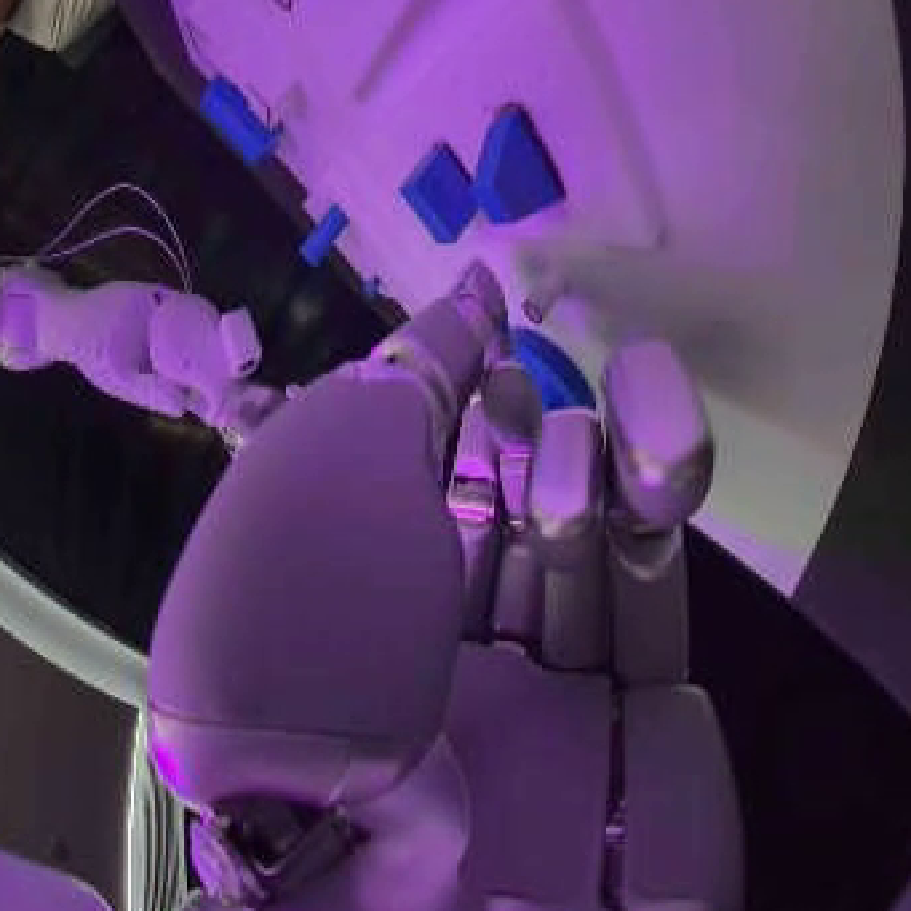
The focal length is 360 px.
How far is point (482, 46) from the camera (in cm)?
6.2
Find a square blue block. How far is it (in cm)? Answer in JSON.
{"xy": [442, 199], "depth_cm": 10.2}
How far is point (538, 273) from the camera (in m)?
0.125
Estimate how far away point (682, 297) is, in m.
0.076
